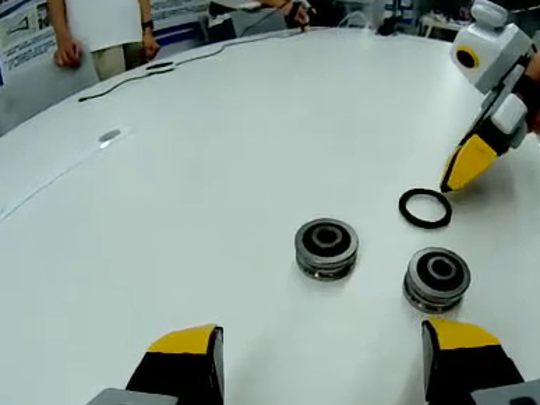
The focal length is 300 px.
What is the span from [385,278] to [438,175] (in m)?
0.145

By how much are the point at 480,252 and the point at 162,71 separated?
0.864 meters

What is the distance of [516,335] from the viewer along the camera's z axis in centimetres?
12.1

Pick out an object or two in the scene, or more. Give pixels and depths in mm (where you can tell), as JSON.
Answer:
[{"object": "yellow point", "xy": [466, 169], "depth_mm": 198}, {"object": "ring", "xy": [406, 208]}]

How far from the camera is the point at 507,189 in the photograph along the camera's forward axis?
0.750 ft

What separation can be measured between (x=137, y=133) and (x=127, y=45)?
0.836 m

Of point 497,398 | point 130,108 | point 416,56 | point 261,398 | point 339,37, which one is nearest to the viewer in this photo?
point 497,398

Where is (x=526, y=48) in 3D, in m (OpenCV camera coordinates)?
(0.229, -0.143, 0.165)

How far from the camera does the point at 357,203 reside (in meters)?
0.239

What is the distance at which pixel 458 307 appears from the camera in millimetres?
149

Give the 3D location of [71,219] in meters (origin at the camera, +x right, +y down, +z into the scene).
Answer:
(-0.209, 0.020, 0.259)

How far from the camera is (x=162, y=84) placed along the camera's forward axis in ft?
2.083

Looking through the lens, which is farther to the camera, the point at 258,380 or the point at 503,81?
the point at 503,81

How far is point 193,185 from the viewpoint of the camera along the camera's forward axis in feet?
0.933

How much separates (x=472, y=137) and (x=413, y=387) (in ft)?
0.624

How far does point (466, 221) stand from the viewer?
0.205m

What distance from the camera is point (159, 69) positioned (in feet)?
2.580

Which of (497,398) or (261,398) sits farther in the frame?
(261,398)
